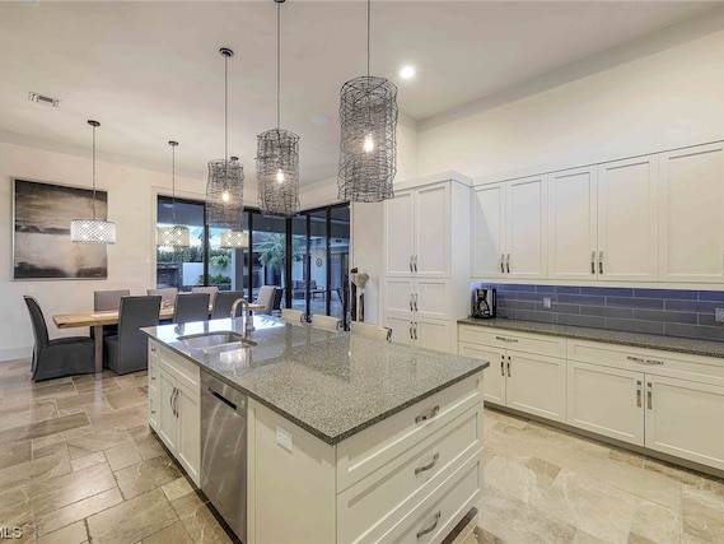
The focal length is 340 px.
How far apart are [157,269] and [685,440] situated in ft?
23.1

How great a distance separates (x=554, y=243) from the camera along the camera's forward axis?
322cm

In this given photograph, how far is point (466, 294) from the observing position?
12.1ft

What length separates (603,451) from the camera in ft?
8.96

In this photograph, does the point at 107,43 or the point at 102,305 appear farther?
the point at 102,305

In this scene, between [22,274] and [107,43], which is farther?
[22,274]

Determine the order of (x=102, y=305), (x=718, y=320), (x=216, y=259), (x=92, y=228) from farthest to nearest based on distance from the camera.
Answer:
1. (x=216, y=259)
2. (x=102, y=305)
3. (x=92, y=228)
4. (x=718, y=320)

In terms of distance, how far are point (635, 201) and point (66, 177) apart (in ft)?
23.4

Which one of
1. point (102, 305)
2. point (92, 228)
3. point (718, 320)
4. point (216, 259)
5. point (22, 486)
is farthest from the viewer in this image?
point (216, 259)

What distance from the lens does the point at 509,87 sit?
377 cm

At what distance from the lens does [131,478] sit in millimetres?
2196

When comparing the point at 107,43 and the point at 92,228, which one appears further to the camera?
the point at 92,228

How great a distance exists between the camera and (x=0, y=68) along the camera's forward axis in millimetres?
3079

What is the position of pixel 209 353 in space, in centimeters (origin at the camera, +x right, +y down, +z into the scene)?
(-94, 50, 204)

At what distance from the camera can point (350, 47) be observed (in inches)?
118

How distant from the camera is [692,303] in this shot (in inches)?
112

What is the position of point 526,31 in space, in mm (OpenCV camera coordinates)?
(1349, -1994, 2904)

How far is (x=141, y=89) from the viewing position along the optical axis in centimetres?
350

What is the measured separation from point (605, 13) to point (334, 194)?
4.58m

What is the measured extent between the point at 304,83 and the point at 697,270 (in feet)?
12.2

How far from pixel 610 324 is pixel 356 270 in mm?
3289

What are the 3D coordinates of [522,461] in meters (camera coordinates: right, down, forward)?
(1.16, 1.38, 2.55)

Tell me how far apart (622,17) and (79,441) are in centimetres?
549
